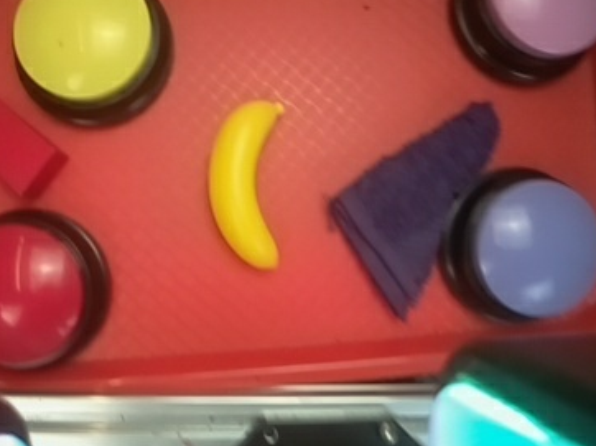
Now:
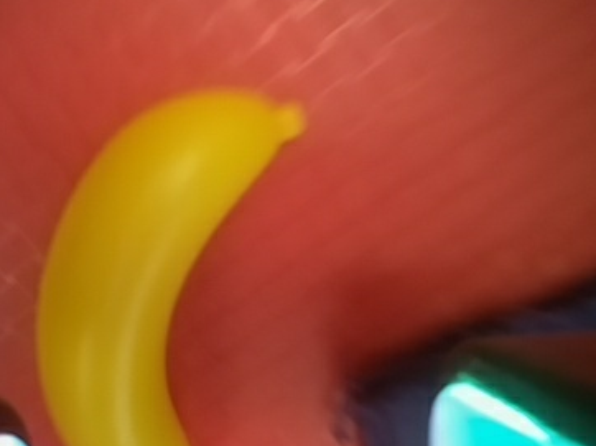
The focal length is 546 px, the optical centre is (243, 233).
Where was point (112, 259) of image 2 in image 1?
[233, 155]
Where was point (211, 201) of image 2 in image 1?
[260, 131]
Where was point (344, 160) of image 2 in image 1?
[303, 117]
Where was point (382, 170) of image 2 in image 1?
[318, 117]
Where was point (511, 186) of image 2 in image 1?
[367, 113]
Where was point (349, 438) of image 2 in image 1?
[335, 225]
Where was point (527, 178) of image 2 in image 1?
[373, 109]
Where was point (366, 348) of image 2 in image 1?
[331, 185]
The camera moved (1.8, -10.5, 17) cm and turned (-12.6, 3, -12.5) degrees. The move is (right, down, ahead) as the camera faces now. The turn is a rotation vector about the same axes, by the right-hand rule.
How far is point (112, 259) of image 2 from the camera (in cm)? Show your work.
Match in image 1: (233, 155)
Lens distortion: small
With the camera's turn undone = (233, 155) rotated by (12.6, -3, 12.5) degrees = (235, 24)
Parallax in y = 24 - 259 = -235 px
Pixels from centre = 24 - 233 = -209 px
Depth = (focal length × move down - pixels from centre × move ahead) / parallax = (546 × (-10.5) - (-209) × 17) / (-235) = (-5733 - (-3553)) / (-235) = -2180 / (-235) = 9.3 cm
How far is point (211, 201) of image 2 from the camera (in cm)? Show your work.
Match in image 1: (260, 131)
Lens distortion: small
With the camera's turn undone = (260, 131) rotated by (12.6, -3, 12.5) degrees = (269, 4)
Parallax in y = 4 - 201 = -197 px
Pixels from centre = 4 - 233 = -229 px
Depth = (focal length × move down - pixels from centre × move ahead) / parallax = (546 × (-10.5) - (-229) × 17) / (-197) = (-5733 - (-3893)) / (-197) = -1840 / (-197) = 9.3 cm
